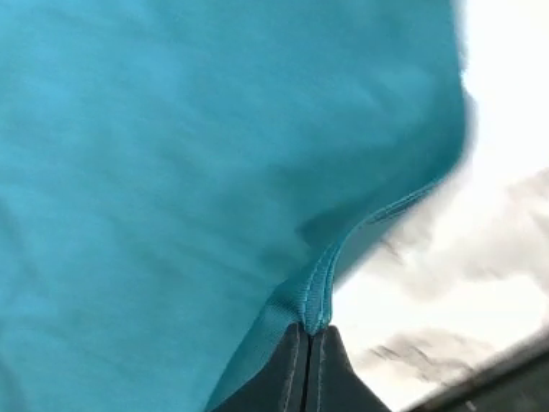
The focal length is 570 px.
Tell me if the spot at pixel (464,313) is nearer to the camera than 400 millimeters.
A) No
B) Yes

B

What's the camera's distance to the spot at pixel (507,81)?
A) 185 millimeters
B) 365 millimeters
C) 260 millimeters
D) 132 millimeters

A

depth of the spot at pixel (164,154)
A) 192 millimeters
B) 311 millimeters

A

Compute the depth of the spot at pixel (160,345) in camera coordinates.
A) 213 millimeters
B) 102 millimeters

A

